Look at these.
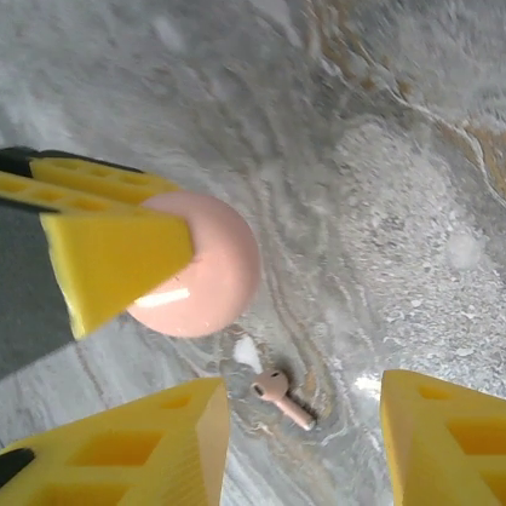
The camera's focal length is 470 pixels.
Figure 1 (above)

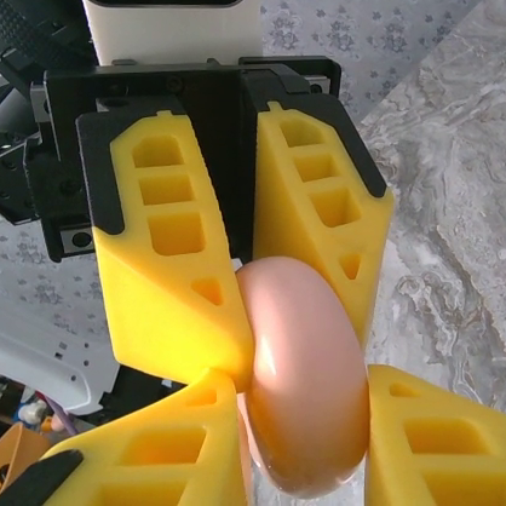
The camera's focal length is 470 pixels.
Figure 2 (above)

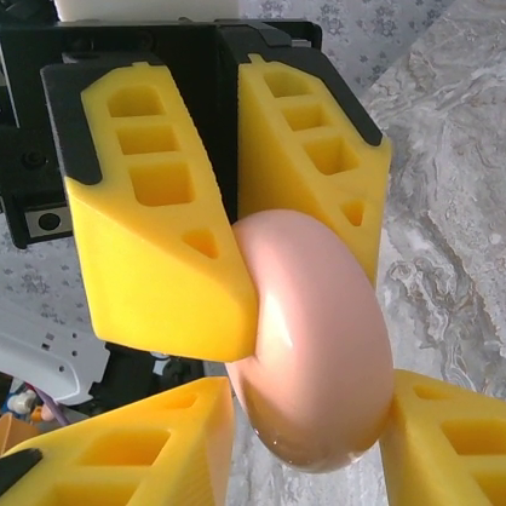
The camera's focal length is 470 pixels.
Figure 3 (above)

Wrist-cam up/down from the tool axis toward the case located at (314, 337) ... up
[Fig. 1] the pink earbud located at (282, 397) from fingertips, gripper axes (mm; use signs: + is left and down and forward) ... 8, 95, 90
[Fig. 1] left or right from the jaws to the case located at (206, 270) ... left
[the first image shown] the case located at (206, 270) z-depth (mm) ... 145
